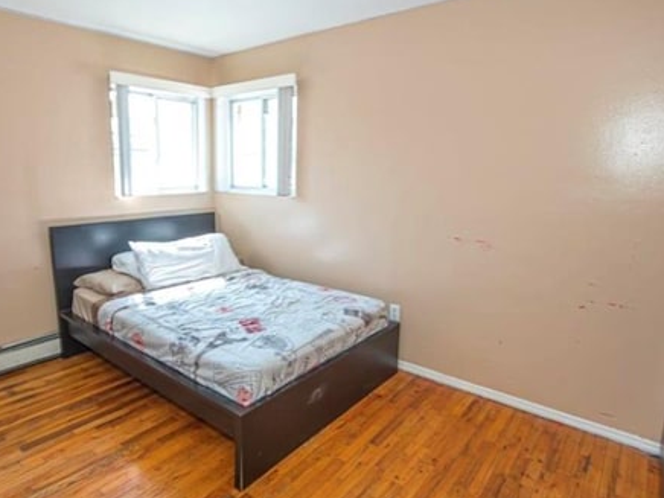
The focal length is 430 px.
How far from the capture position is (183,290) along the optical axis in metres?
2.99

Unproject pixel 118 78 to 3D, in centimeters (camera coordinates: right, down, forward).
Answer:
(-163, -130, 302)

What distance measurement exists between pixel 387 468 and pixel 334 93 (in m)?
2.40

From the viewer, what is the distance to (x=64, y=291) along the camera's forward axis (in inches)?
115

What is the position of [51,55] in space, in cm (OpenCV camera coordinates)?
(-194, -134, 267)

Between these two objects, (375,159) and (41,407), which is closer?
(41,407)

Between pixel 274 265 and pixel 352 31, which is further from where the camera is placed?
pixel 274 265

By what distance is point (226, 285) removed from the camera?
3148 mm

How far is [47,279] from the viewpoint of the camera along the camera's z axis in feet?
9.38

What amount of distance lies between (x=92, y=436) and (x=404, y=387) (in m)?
1.87

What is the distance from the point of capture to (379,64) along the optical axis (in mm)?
2904

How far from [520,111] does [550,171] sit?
37 centimetres

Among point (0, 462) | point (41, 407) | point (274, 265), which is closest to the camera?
point (0, 462)

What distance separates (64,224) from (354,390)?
2.32 metres

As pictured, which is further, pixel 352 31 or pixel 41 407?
pixel 352 31

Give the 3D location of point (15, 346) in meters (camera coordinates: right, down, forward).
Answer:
(-2.19, 0.67, 2.72)

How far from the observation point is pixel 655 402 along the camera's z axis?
239cm

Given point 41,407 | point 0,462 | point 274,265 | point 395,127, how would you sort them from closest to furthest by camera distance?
point 0,462 → point 41,407 → point 395,127 → point 274,265

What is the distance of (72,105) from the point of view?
284cm

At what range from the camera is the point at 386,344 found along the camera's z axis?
2870 mm

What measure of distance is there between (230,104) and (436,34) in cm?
191

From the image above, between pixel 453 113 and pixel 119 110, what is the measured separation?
2421mm

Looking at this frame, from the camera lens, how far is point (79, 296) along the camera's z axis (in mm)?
2837
